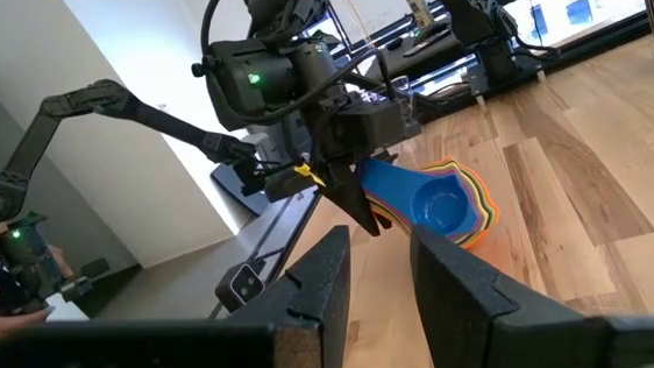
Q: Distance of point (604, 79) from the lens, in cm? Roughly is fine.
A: Around 52 centimeters.
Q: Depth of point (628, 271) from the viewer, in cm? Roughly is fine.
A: Around 26 centimeters.
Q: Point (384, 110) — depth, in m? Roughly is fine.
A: Around 0.33 meters.
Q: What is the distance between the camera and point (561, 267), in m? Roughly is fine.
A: Around 0.29 meters.
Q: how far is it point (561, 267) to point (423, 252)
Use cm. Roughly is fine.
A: Around 27 centimeters.
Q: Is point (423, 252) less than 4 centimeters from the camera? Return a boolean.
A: False
